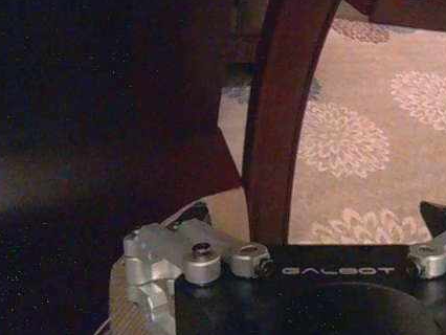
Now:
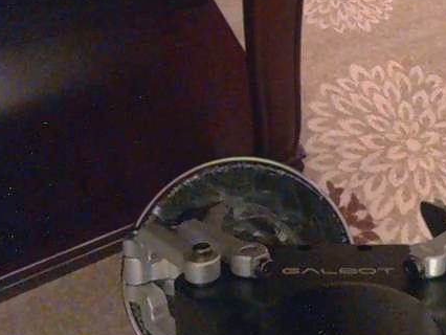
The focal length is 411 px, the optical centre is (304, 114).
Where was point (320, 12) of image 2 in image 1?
[320, 155]
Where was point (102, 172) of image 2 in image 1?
[73, 284]
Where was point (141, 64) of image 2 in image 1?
[141, 181]
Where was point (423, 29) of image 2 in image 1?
[417, 182]
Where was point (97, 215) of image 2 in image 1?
[55, 332]
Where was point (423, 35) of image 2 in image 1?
[417, 187]
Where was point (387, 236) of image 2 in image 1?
out of view
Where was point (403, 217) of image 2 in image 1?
out of view
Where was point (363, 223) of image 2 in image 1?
out of view
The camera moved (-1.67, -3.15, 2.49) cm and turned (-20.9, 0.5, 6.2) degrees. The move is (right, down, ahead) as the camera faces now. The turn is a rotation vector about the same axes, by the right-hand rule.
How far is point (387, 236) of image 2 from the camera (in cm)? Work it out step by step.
Match in image 1: out of view, so can't triangulate
Estimated depth ≈ 71.0 cm
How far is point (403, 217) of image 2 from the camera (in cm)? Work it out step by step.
Match in image 1: out of view, so can't triangulate
Estimated depth ≈ 73.6 cm
